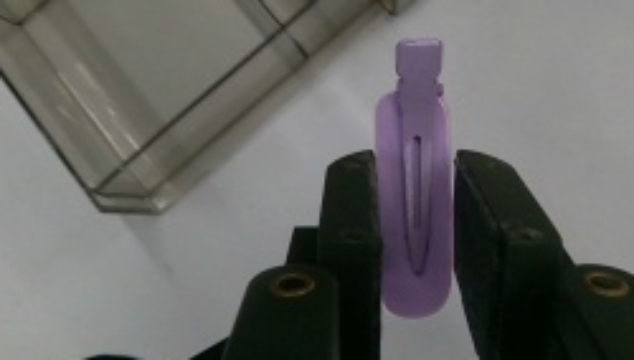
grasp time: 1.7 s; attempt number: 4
Distance from camera: which is greater, the spot at pixel (303,145) or the purple hair clip at (417,199)?
spot at pixel (303,145)
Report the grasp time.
1.7 s
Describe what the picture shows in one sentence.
A black gripper holds a purple hair clip between its fingers above a pale surface, with part of a clear plastic container at the upper left.
closer to camera: the spot at pixel (419,181) or the spot at pixel (176,242)?
spot at pixel (419,181)
In this image, which is closer: the spot at pixel (587,328) or the spot at pixel (457,302)?
spot at pixel (587,328)
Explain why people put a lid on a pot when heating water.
A lid traps heat and steam, so the water boils faster.
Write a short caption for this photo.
Gripper holding a purple hair clip
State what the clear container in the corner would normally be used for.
It would normally be used for holding or organizing small items.
